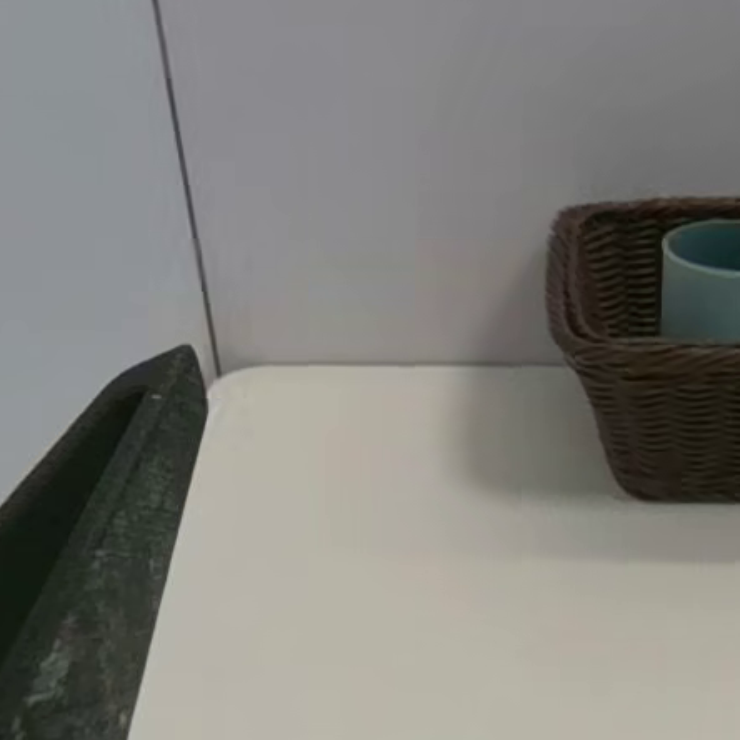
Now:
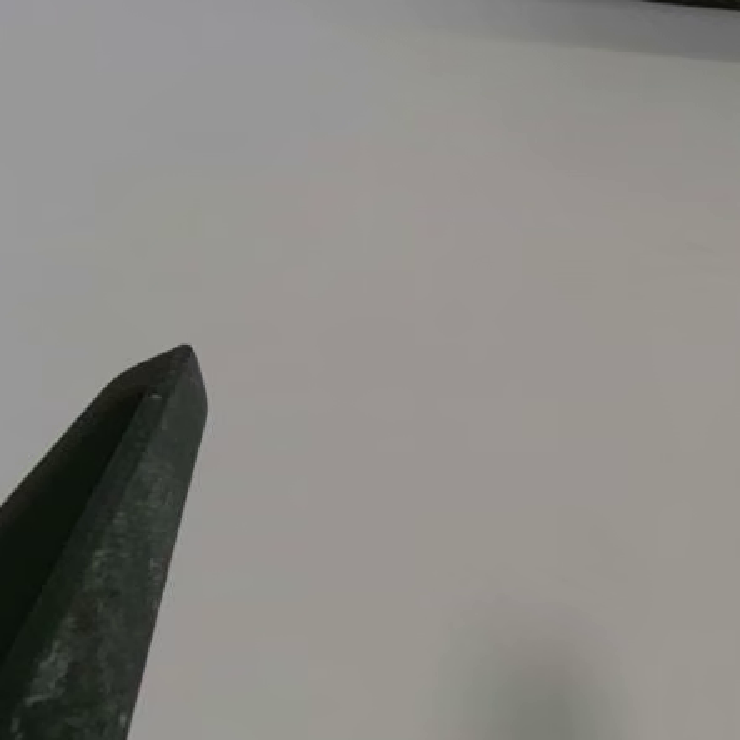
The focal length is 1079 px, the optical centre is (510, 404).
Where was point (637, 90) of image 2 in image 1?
[640, 603]
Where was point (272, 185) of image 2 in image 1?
[343, 737]
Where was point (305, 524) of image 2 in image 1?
out of view
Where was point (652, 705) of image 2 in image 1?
out of view
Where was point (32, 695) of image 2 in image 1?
on the gripper
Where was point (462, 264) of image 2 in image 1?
out of view
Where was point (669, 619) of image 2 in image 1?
out of view
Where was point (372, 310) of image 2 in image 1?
out of view
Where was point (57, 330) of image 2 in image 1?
out of view
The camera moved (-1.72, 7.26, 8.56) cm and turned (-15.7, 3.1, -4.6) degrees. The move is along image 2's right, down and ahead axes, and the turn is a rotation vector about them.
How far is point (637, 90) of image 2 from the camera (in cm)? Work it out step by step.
Same point in image 1: (640, 603)
Lens distortion: small
With the camera's turn undone = (640, 603) rotated by (15.7, -3.1, 4.6) degrees = (575, 312)
Parallax in y = 312 − 90 = 222 px
Pixels from centre = 312 − 404 = -92 px
Depth = (focal length × move down − pixels from centre × move ahead) ÷ parallax = (1079 × 7.26 − (-92) × 8.56) ÷ 222 = (7833.54 − (-787.52)) ÷ 222 = 8621.06 ÷ 222 = 38.8 cm
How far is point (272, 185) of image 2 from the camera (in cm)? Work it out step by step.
Same point in image 1: (343, 737)
Lens distortion: small
With the camera's turn undone = (343, 737) rotated by (15.7, -3.1, 4.6) degrees = (277, 417)
Parallax in y = 417 − 185 = 232 px
Pixels from centre = 417 − 404 = 13 px
Depth = (focal length × move down − pixels from centre × move ahead) ÷ parallax = (1079 × 7.26 − 13 × 8.56) ÷ 232 = (7833.54 − 111.28) ÷ 232 = 7722.26 ÷ 232 = 33.3 cm
